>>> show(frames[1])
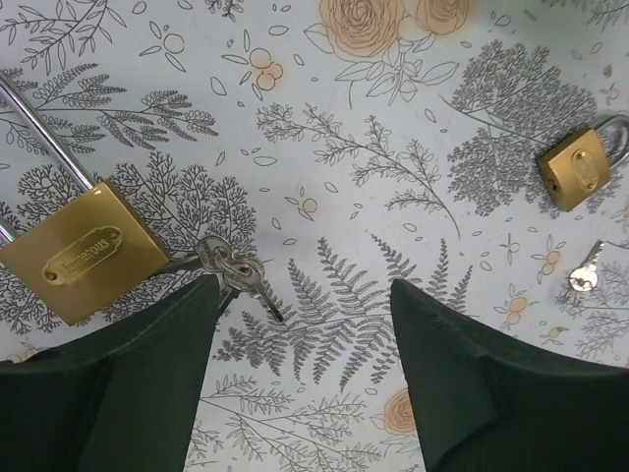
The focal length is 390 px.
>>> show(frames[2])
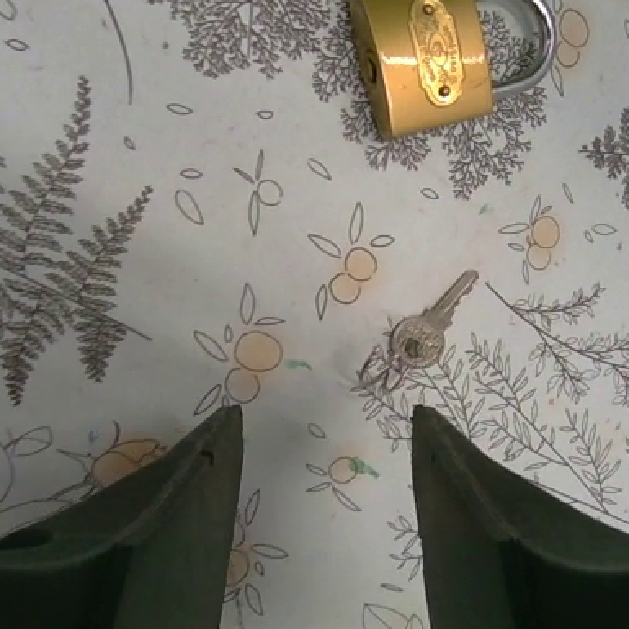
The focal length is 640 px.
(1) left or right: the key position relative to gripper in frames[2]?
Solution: Right.
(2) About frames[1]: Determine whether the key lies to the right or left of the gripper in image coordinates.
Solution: Right.
